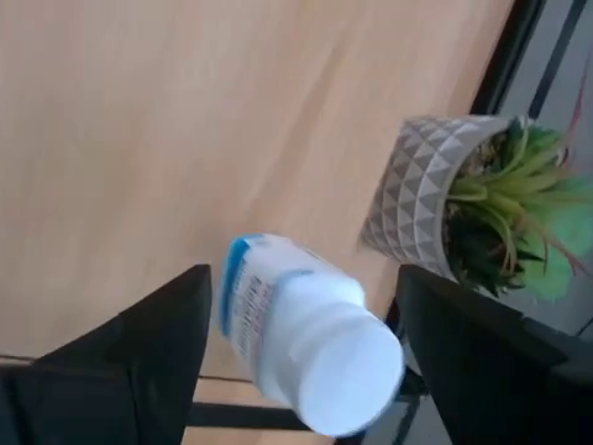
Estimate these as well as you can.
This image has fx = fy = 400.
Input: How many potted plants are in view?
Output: One
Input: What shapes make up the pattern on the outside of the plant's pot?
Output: Triangles
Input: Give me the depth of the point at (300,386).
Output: 4.5 in
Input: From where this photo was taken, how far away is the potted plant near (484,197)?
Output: 10.4 in
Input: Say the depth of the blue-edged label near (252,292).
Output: 5.7 in
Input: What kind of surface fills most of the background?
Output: A light wood-look surface
